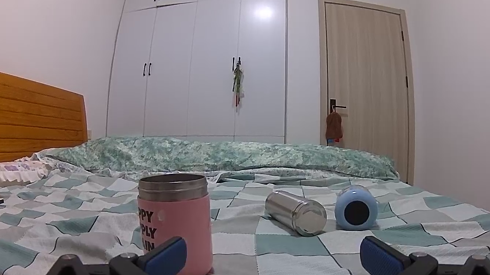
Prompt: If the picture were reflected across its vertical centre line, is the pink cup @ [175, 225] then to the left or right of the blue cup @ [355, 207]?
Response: right

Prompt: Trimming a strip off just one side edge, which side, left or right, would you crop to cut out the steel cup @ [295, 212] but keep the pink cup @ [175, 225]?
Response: right

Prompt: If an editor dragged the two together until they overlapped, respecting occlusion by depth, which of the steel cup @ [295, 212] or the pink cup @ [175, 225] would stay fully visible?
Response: the pink cup

